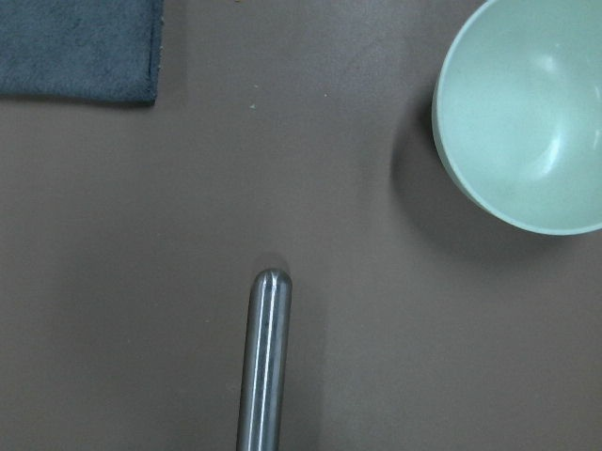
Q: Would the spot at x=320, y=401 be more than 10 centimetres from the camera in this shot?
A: yes
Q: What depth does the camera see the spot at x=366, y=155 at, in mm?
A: 279 millimetres
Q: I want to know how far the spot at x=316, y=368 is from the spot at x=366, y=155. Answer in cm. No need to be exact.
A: 14 centimetres
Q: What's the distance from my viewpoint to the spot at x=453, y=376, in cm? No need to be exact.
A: 29 centimetres
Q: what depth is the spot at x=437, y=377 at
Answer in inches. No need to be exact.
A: 11 inches
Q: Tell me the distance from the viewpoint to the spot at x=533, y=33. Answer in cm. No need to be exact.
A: 25 centimetres
